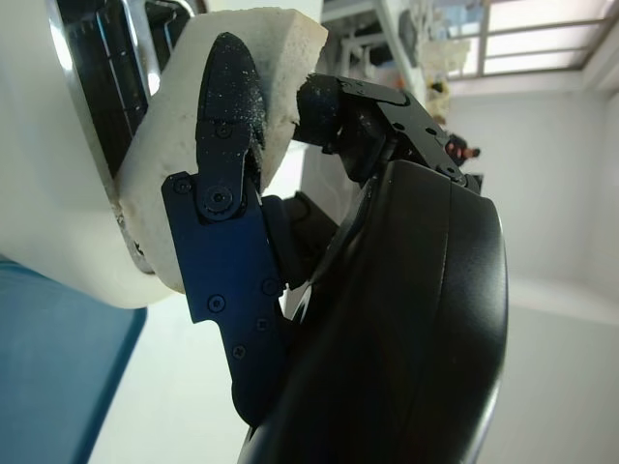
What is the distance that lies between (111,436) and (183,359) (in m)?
0.113

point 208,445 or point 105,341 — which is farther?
point 208,445

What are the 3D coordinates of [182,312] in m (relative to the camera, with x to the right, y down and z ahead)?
(-0.163, 0.120, 0.405)

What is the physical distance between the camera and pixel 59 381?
285mm

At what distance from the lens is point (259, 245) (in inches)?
2.91

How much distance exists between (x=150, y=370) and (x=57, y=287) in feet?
0.546

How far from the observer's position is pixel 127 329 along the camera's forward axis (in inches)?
13.38

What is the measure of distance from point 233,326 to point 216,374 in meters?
0.484

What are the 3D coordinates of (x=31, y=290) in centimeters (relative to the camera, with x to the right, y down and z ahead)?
(-24.2, 5.8, 25.8)

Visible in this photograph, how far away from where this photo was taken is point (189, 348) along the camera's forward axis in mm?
425

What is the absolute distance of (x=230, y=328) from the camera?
0.071 metres

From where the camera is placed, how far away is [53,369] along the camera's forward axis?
0.280m

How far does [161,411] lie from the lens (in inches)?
15.67

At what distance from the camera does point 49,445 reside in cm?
28.2

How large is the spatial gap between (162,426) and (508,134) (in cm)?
397.8

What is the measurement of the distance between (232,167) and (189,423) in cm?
51.3

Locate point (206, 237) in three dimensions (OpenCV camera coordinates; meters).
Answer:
(-0.024, 0.003, 0.074)

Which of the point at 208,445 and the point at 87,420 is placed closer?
the point at 87,420

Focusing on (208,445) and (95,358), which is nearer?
(95,358)

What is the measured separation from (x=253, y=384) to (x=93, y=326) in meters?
0.325

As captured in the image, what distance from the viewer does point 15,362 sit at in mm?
253
